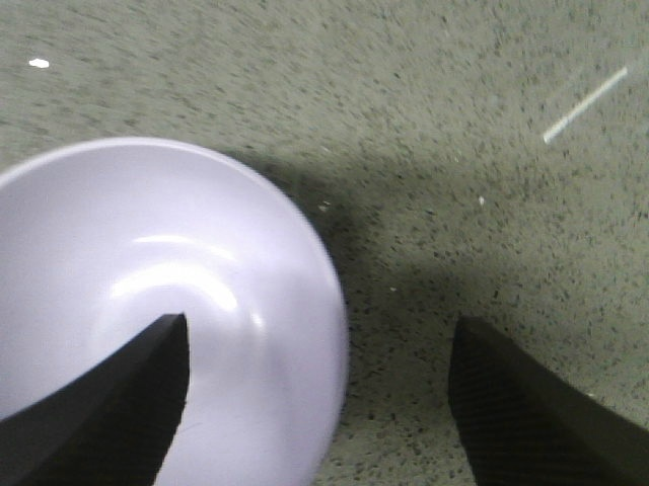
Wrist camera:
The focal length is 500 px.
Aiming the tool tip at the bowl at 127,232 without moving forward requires 7.3 cm left and 0.1 cm up.
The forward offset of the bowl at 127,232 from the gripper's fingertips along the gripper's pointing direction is 7.6 cm.
